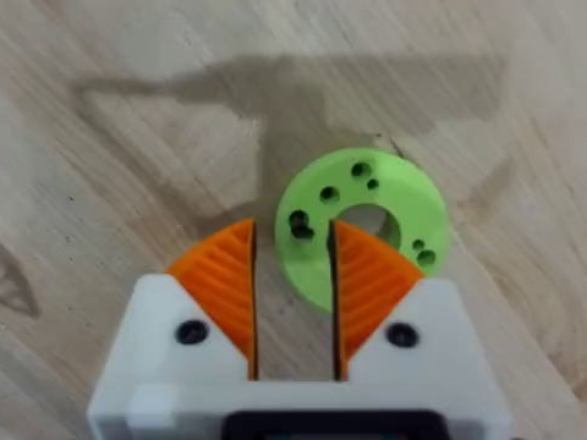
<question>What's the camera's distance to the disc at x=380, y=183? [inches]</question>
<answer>The disc at x=380, y=183 sits about 8.5 inches away.</answer>
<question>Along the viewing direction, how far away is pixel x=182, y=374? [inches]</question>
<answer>Roughly 4.9 inches.</answer>
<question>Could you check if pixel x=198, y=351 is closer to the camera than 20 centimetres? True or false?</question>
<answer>True</answer>
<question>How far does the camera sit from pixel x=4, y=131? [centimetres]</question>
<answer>Its depth is about 21.6 centimetres.</answer>
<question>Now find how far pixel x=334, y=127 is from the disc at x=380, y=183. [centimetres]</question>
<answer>It comes to 3.9 centimetres.</answer>
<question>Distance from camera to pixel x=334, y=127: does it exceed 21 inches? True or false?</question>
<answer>False</answer>
